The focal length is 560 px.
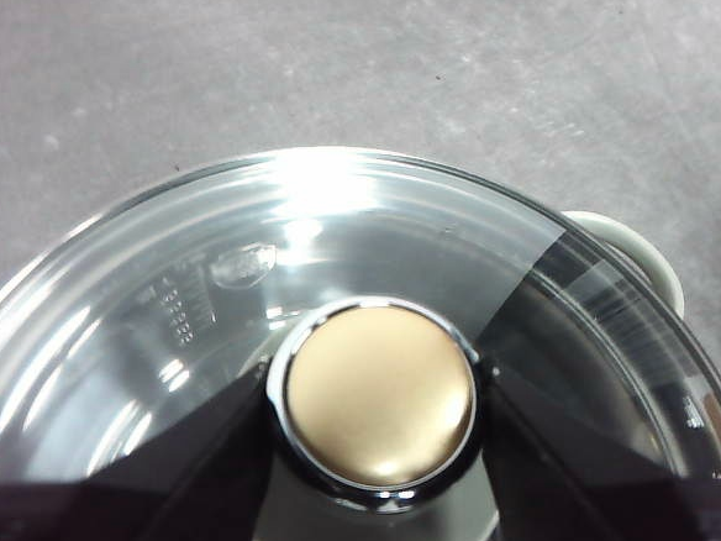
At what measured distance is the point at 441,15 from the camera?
50.5cm

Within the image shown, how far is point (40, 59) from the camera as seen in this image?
43.7cm

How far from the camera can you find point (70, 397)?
0.183 meters

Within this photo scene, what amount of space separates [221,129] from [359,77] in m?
0.122

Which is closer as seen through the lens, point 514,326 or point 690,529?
point 690,529

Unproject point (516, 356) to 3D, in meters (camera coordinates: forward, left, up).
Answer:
(0.219, -0.061, -0.034)

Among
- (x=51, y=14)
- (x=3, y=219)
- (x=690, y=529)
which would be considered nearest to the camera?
(x=690, y=529)

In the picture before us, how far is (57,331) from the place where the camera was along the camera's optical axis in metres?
0.181

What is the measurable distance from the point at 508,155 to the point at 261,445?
357mm

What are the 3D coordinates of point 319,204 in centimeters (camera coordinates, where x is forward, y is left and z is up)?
(21.5, 1.6, 2.5)

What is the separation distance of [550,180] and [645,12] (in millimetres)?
260

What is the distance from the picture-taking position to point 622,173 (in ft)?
1.363

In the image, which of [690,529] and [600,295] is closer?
[690,529]

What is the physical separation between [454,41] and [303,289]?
35.4cm

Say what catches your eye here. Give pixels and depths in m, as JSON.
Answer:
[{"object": "round knob", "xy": [379, 390], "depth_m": 0.109}]

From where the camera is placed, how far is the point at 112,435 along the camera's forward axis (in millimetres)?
192

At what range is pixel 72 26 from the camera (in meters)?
0.460

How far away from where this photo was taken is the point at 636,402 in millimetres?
194
